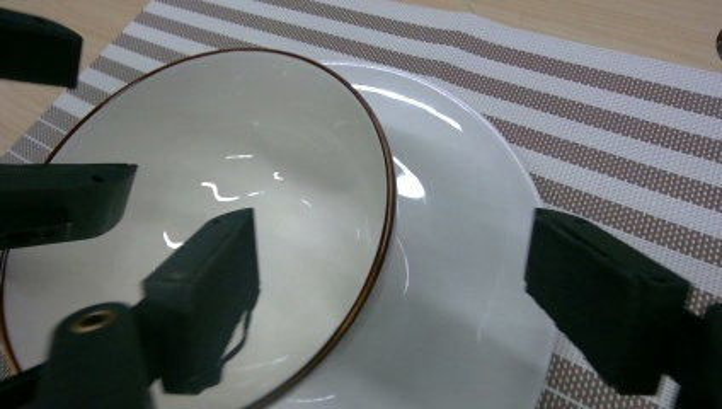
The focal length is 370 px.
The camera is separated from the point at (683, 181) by 153 mm.
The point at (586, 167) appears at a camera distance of 162 mm.
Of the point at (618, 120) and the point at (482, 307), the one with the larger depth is the point at (618, 120).
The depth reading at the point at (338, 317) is 148 mm.
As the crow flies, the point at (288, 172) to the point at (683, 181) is 168 mm.
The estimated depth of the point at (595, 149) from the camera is 165 mm.
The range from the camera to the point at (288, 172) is 169 mm.
